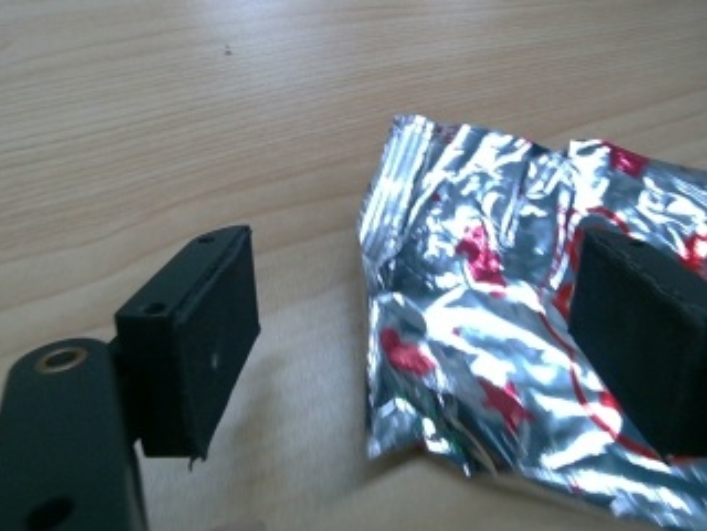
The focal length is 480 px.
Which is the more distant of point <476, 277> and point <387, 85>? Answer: point <387, 85>
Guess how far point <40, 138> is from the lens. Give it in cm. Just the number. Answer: 16.1
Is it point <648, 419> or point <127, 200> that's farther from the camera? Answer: point <127, 200>
